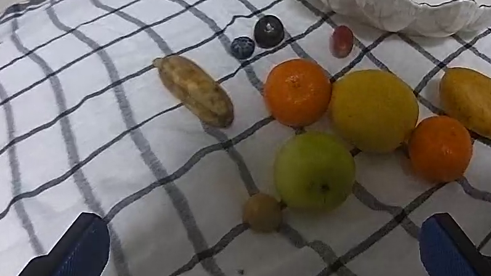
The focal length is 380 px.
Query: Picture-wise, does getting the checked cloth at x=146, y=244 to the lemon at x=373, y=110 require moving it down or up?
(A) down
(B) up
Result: B
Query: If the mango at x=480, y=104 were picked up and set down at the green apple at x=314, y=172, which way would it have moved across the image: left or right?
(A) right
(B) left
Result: B
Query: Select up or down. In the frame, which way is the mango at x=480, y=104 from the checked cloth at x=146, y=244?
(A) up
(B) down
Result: A
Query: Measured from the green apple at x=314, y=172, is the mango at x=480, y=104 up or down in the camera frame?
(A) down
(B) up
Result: B
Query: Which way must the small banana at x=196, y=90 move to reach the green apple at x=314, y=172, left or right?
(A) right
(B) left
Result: A
